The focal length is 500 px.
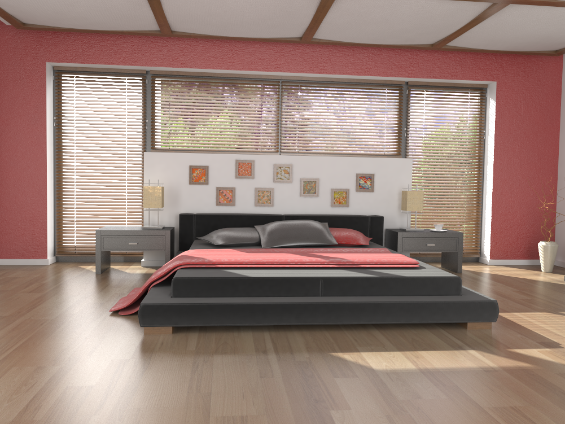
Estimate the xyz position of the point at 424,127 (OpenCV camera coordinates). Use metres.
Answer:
(1.66, -0.99, 5.82)

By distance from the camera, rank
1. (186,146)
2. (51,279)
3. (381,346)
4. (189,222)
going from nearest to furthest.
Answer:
(381,346), (51,279), (189,222), (186,146)

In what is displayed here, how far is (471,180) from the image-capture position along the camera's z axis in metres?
5.90

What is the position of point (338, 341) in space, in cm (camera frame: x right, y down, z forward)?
(32, 73, 285)

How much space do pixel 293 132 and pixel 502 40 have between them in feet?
7.53

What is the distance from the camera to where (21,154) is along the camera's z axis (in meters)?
5.17

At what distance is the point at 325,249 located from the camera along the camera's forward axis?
4.19m

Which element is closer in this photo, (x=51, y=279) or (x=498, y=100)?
(x=51, y=279)

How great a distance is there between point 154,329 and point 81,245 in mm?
2952

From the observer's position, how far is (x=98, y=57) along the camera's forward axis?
520 centimetres

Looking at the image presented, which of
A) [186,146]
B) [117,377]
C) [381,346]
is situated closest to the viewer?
[117,377]

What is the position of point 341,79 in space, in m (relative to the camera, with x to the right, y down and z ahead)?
(0.66, -1.50, 5.65)

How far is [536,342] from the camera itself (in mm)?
2880

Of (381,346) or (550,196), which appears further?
(550,196)

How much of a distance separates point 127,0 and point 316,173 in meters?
2.48

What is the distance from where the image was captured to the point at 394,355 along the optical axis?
262 centimetres

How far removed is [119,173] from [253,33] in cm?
208

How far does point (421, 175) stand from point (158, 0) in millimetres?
3438

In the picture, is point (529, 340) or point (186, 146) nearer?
point (529, 340)

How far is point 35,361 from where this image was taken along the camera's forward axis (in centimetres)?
245

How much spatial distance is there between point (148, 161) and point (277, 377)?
348 centimetres

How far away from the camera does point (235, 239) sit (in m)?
4.55

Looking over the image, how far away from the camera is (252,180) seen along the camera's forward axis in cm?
535
